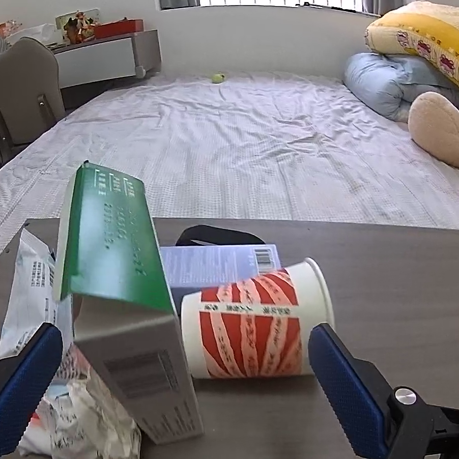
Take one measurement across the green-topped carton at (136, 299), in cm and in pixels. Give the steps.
Real size: about 2.7 cm
Endpoints: (79, 315), (170, 291)
Size in pixels = sqrt((170 - 79)^2 + (315 - 291)^2) = 94 px
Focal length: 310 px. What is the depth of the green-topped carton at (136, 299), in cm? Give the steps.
Depth = focal length * real size / size in pixels = 310 * 2.7 / 94 = 8.9 cm
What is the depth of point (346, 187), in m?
0.528
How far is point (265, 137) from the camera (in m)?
0.721
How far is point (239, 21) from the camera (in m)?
1.320
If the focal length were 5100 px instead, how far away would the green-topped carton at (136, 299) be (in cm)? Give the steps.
Depth = focal length * real size / size in pixels = 5100 * 2.7 / 94 = 146.5 cm
